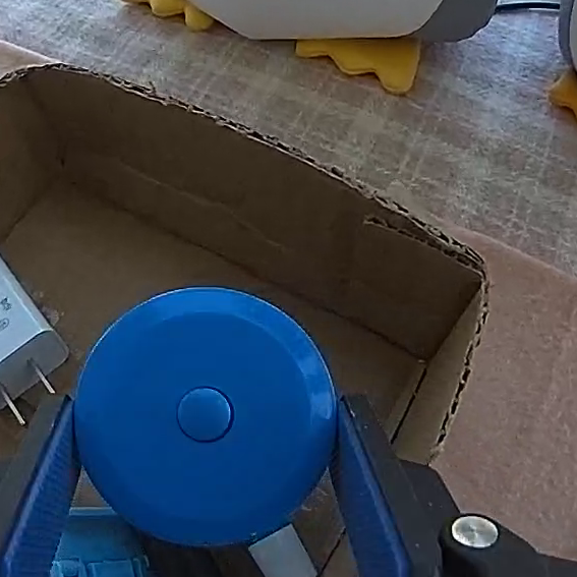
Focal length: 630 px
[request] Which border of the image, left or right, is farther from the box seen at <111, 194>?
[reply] Right
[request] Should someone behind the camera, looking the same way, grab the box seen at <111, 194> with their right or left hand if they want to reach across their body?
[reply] Right
